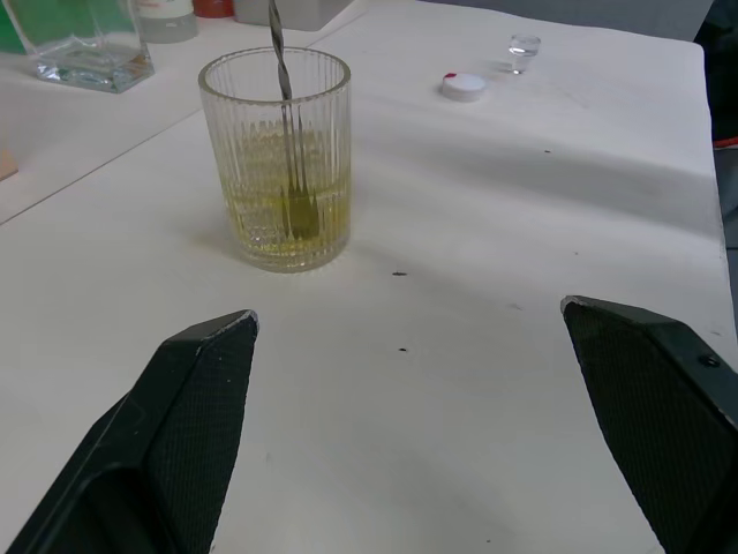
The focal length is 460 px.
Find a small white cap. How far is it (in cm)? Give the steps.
Position in the image: (464, 84)
Edge pixels: (441, 87), (484, 87)
Span in pixels = 484 - 441 = 43 px
Real span ≈ 3.8 cm
Distance from the camera = focal length · real span / span in pixels = 460 · 3.8 / 43 = 40.7 cm
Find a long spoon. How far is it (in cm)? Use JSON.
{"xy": [286, 111], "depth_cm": 19.5}
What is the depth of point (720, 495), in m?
0.06
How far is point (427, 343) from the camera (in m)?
0.21
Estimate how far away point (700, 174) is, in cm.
32.4
